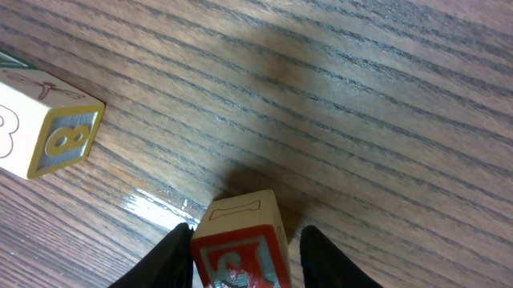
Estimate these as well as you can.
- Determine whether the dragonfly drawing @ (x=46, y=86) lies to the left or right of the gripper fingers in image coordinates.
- Left
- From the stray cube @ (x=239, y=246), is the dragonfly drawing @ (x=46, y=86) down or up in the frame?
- Up
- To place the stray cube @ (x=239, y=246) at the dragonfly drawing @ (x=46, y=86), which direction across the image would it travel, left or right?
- Left
